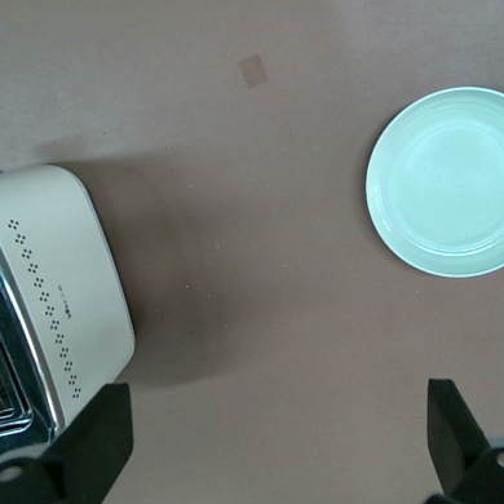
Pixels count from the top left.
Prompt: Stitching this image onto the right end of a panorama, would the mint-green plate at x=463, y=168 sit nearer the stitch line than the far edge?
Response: no

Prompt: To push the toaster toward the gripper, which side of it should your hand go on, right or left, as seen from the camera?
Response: left

